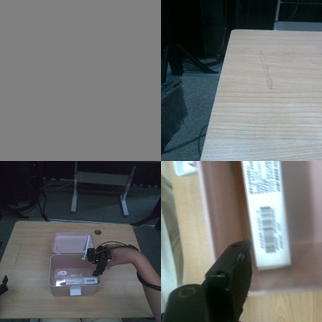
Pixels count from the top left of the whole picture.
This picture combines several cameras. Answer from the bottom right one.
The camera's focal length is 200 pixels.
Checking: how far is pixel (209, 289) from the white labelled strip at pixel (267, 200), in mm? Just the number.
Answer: 97
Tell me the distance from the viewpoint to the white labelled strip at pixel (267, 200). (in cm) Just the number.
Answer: 15.2
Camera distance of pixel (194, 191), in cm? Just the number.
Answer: 26.3
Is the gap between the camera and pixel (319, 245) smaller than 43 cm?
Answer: Yes.
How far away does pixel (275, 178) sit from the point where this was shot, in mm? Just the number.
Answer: 148
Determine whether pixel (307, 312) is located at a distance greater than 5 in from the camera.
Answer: Yes.
